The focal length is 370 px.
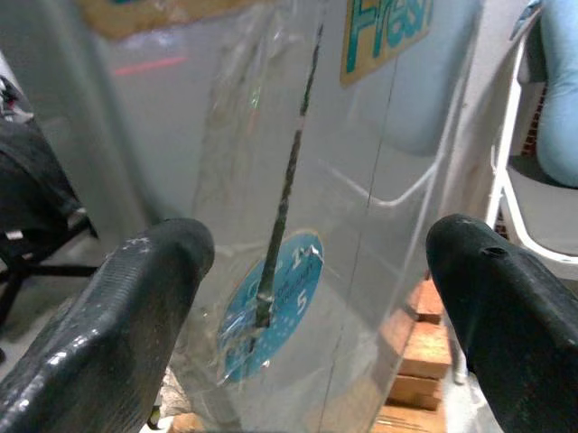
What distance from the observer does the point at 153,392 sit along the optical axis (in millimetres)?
72

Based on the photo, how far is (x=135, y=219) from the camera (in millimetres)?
96

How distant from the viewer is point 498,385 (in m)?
0.07

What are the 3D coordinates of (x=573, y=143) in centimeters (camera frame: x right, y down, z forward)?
(55.2, -14.2, 70.4)

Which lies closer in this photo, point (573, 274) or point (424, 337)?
point (573, 274)

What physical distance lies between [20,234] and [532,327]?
98.5 centimetres

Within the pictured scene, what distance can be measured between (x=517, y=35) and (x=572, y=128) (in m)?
0.22

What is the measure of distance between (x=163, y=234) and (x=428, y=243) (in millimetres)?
70

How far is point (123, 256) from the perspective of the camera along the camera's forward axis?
0.07m

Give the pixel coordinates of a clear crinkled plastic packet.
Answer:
[271,298]

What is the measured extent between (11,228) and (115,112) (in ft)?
3.00

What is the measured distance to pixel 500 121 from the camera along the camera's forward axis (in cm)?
79.0

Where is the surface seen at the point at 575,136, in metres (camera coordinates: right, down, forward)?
(0.553, -0.155, 0.699)

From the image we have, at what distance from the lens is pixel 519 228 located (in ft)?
2.14

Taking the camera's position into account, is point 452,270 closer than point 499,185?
Yes

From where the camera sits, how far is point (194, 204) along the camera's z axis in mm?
102

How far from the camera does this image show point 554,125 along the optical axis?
0.71m

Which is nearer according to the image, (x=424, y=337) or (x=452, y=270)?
(x=452, y=270)
